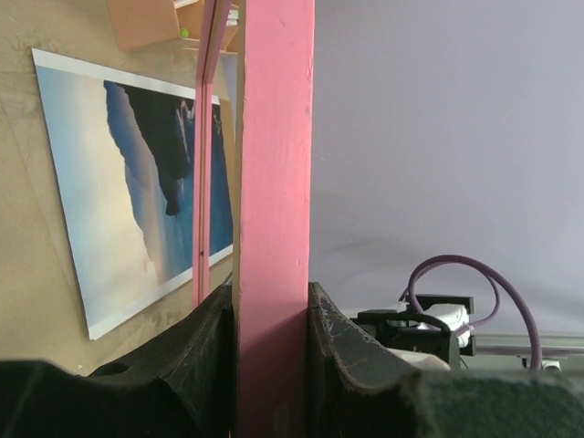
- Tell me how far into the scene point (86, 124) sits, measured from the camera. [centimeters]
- 42.5 centimeters, roughly.
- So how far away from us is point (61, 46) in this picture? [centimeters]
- It's roughly 40.3 centimeters from the lens.
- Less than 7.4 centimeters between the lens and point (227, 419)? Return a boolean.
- False
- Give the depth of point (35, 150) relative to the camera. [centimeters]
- It's 36.7 centimeters away.
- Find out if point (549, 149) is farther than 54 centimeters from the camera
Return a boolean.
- True
